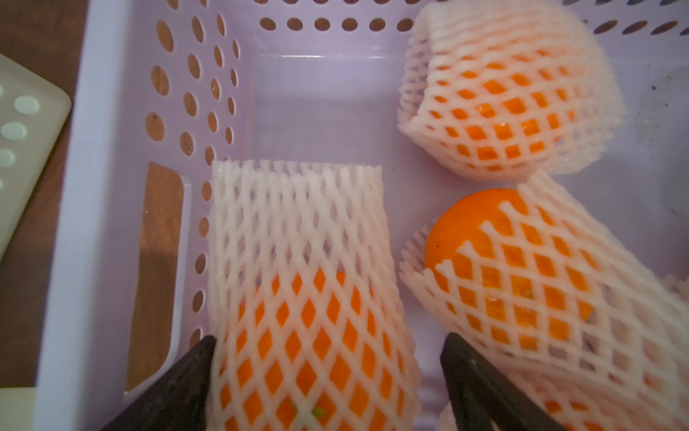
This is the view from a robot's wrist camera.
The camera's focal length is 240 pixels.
Along the gripper's forward direction, how far do the fingertips have left to the oranges located at (477,220)?
a. 0.011 metres
b. 0.045 metres
c. 0.023 metres
c. 0.023 metres
What two moves in the plane perpendicular to the gripper's axis would put the TCP in line with the oranges located at (477,220)?
a. 0.057 metres to the left; 0.042 metres down
b. 0.057 metres to the right; 0.042 metres up
c. 0.057 metres to the left; 0.042 metres up
d. 0.057 metres to the right; 0.042 metres down
b. 0.057 metres to the right; 0.042 metres up
Looking at the image, how far left or right of the fingertips is the smooth lilac plastic basket located at (104,186)?
a. 0.062 metres to the left
b. 0.062 metres to the right
a. 0.062 metres to the left
by how far is the smooth lilac plastic basket located at (104,186) above or below the gripper axis in the wrist cam image
a. 0.064 metres up
b. 0.064 metres down
a. 0.064 metres up
